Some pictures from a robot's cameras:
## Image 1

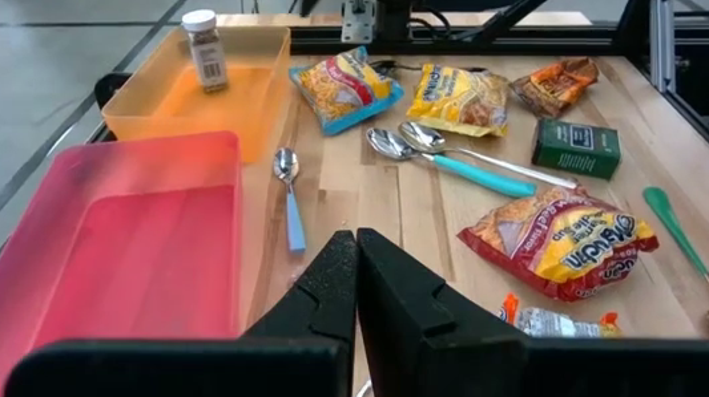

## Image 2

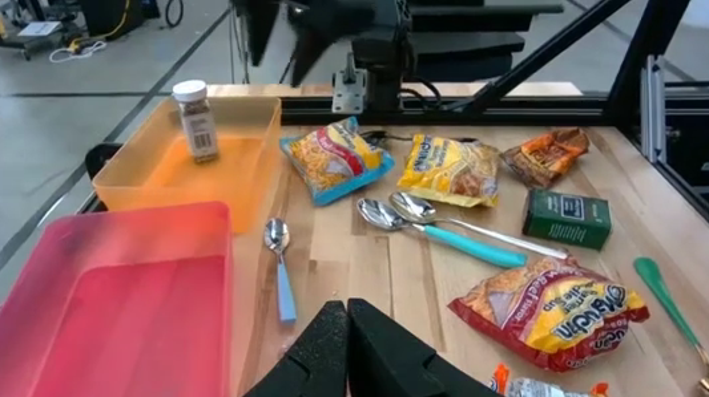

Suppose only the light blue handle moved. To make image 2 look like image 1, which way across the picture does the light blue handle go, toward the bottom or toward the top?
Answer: toward the top
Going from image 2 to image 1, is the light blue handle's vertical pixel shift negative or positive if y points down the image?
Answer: negative
